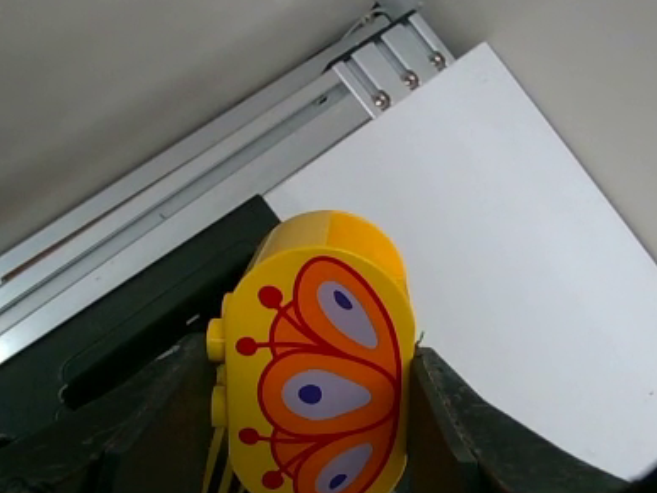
Prompt: How much depth separates the yellow brick at <315, 380> from the black bin at <160, 329> (centimeters)? Digits only.
Response: 6.1

Prompt: Is the point at <598, 349> further back in the scene than the point at <204, 344>?
Response: yes

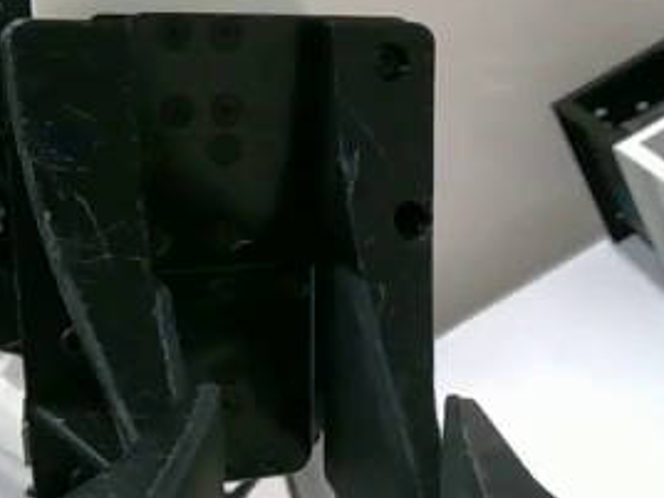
Prompt: How much depth separates the point at <239, 144> from the point at <645, 159> (centimeters)? Digits only.
Response: 37.5

Prompt: Is the point at <405, 135> further back in the scene than the point at <600, 360>?
Response: no

